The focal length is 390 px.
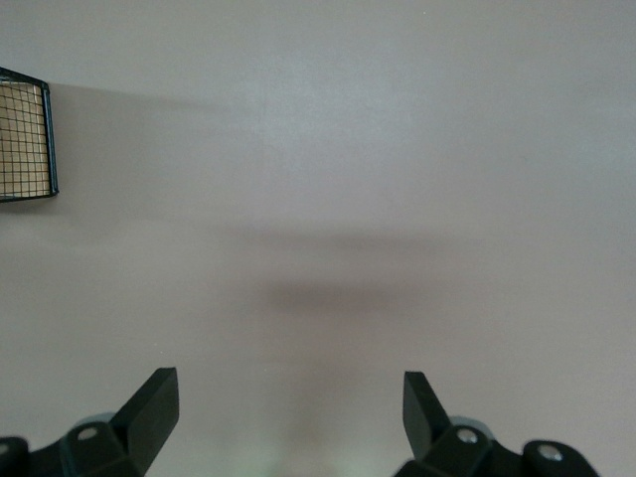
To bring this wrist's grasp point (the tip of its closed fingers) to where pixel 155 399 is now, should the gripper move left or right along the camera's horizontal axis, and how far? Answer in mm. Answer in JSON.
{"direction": "left", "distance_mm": 45}

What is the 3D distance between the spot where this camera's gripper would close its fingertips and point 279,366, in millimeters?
471

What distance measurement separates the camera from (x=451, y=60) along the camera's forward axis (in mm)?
520

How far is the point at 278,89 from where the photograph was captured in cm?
52.9

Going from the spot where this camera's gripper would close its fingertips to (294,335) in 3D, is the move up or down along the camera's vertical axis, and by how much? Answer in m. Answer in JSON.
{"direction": "down", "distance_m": 0.089}

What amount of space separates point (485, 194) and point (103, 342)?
2.055 ft

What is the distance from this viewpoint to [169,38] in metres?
0.52

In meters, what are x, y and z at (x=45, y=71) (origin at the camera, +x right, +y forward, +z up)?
(-0.379, 0.524, 0.233)

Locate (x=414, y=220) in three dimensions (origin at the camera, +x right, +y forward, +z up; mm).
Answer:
(138, 563, 29)

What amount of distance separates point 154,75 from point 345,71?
0.26m

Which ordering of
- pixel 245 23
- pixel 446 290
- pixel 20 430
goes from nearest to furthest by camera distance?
1. pixel 245 23
2. pixel 446 290
3. pixel 20 430

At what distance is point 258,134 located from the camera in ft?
1.77

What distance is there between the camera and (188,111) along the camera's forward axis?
53.5cm

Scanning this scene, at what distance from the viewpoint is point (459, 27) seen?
1.678 feet

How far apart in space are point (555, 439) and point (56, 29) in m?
0.98

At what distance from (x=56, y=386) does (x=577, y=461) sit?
0.74 metres

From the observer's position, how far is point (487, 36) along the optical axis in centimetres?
51.3

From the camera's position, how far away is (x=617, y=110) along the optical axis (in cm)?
53.1

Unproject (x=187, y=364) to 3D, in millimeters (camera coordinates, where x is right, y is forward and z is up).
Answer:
(-212, 610, -198)

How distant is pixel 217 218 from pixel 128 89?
213 mm

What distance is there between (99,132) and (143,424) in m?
0.54

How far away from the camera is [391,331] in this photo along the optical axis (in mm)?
598

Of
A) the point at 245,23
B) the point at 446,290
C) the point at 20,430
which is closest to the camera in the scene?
the point at 245,23

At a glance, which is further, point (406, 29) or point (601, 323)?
point (601, 323)

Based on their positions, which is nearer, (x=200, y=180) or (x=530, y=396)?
(x=200, y=180)

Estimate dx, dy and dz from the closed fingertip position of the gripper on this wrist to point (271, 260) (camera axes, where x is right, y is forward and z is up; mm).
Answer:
(-62, 412, 29)
